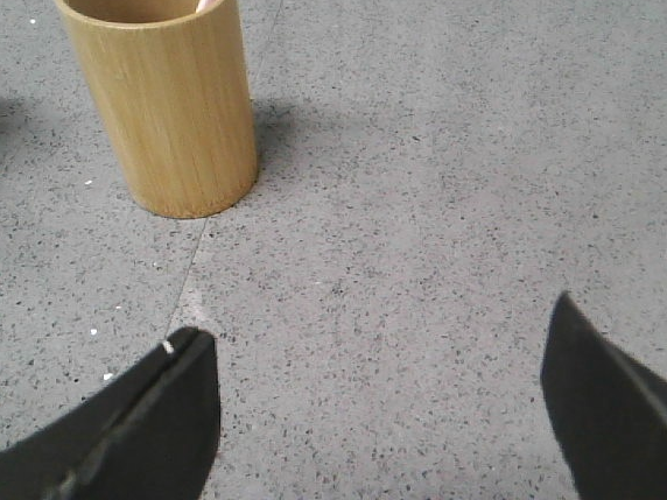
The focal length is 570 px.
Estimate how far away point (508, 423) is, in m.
0.275
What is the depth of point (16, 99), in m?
0.411
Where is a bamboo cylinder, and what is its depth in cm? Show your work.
Location: (163, 63)
Opposite edges: (95, 104), (241, 46)
Span in pixels = √((241 - 95)² + (104 - 46)²) = 157 px
Physical span ≈ 7.9 cm
Depth = focal length × physical span / span in pixels = 570 × 7.9 / 157 = 28.7 cm
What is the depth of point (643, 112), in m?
0.431
